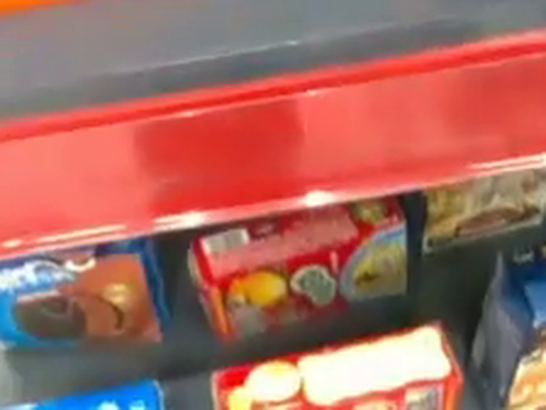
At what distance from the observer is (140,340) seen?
60.7cm

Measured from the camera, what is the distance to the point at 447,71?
22.6 cm

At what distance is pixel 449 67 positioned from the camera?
226 millimetres

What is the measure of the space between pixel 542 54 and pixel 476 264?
1.344 feet

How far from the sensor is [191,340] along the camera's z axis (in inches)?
23.87

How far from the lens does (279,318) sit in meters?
0.59

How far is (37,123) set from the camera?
0.720 ft

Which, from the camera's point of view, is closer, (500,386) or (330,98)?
(330,98)

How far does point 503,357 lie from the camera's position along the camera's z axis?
0.50 meters

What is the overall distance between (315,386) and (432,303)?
0.15m

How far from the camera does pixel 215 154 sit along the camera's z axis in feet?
0.75

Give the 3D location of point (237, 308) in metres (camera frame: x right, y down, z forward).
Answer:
(-0.026, 0.073, 0.577)

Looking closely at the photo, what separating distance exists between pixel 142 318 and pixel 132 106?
39.0 centimetres

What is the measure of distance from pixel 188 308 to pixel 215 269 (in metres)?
0.08

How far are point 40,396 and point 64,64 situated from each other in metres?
0.42

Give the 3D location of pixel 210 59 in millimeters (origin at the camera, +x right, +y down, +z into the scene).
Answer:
(-18, -41, 222)

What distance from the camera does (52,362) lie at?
60.1 centimetres

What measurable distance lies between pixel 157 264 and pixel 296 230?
0.14 m

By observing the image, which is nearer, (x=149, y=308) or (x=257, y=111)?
(x=257, y=111)

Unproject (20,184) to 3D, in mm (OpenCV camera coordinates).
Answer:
(-72, -6, 224)

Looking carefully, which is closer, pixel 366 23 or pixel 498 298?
pixel 366 23
